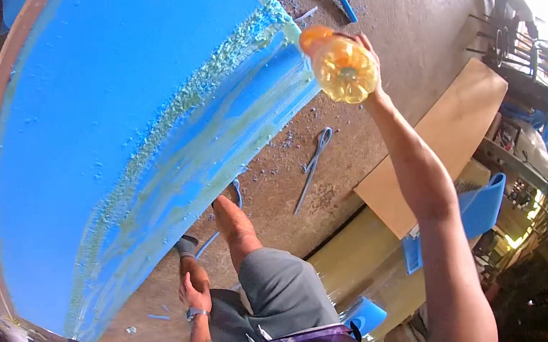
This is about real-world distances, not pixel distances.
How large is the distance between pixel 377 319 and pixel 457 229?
1713 millimetres

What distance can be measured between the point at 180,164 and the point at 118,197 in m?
0.172

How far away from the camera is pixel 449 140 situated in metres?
1.189

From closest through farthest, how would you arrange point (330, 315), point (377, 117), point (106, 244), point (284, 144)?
point (377, 117) < point (330, 315) < point (106, 244) < point (284, 144)

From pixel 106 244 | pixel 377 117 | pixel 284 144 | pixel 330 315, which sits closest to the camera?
pixel 377 117

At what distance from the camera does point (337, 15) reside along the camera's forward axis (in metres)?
0.758

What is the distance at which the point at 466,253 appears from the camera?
0.609 ft

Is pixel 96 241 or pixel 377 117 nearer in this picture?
pixel 377 117

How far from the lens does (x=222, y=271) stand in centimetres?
125.5

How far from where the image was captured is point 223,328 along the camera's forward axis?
437 millimetres

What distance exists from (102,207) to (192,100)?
1.075 ft

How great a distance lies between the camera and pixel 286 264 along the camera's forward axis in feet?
1.659

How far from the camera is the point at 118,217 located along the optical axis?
43.5 cm

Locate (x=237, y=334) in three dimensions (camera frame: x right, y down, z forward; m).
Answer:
(-0.090, 0.383, 0.414)

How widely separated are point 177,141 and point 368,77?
14.58 inches

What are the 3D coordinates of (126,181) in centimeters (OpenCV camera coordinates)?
(-32.0, 2.0, 40.5)

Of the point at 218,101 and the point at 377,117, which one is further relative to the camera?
the point at 218,101

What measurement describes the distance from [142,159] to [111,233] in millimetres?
241

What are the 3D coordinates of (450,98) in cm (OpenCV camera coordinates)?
(130.6, -55.5, 119.7)

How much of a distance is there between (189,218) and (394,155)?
0.487 m

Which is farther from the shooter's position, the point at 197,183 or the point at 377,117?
the point at 197,183

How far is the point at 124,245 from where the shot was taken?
48.3cm

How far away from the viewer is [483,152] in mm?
1099
